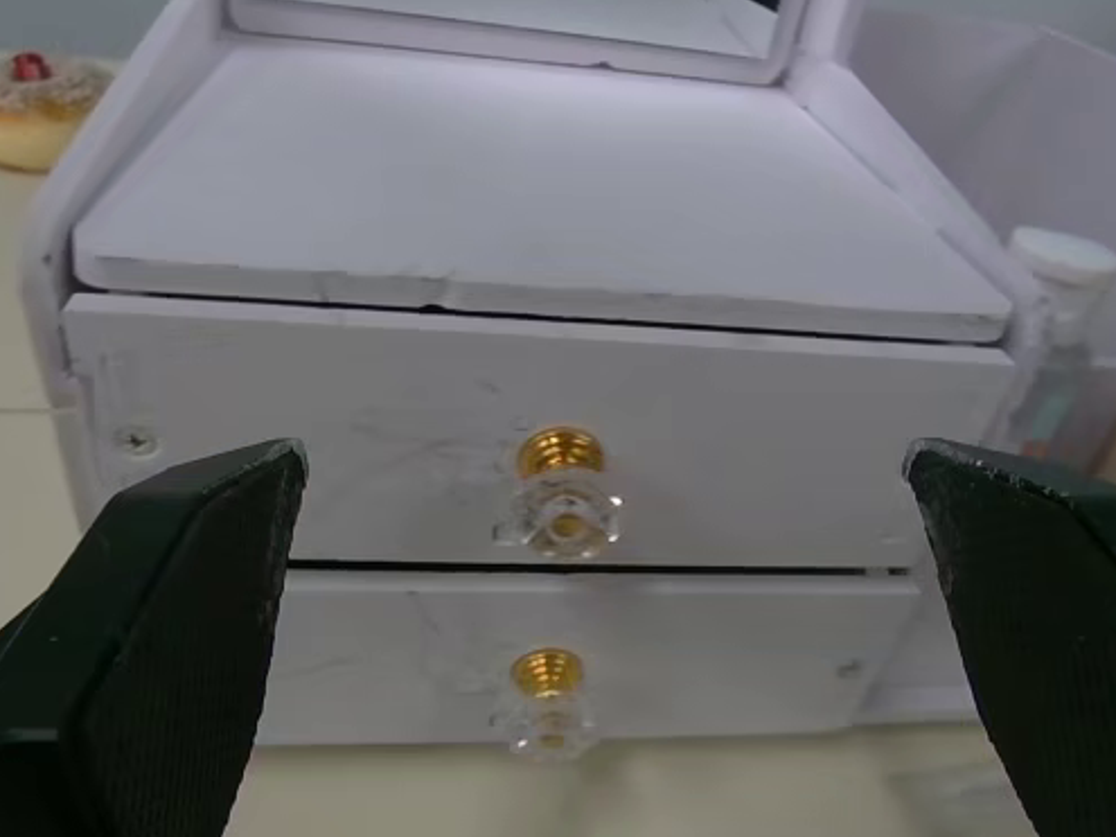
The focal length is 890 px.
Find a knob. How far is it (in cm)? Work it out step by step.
Position in the image: (544, 716)
Endpoints: (531, 653), (551, 762)
Size in the image = sqrt((551 - 531)**2 + (762 - 653)**2) = 111 px
Physical size ~ 2.3 cm
Depth = focal length * physical size / size in the image = 890 * 2.3 / 111 = 18.4 cm
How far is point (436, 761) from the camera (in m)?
0.197
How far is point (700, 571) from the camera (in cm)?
17.3
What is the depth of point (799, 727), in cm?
20.2
